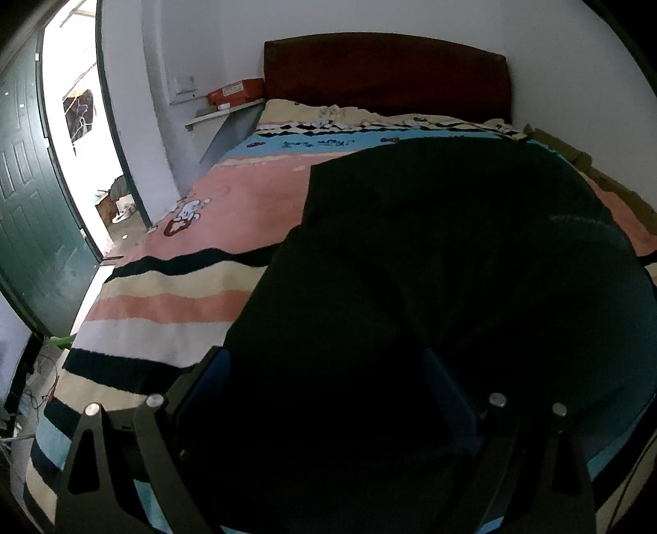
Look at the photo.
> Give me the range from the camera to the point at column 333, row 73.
99.6cm.
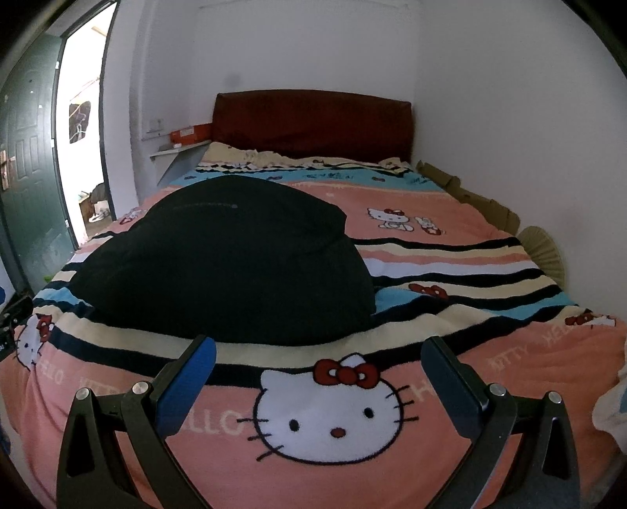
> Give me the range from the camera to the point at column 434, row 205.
90.9cm.
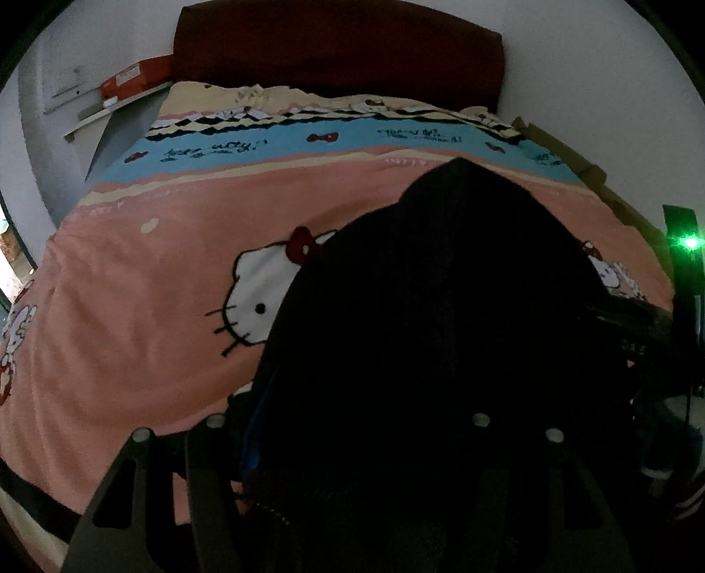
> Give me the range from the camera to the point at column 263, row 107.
66.8cm.
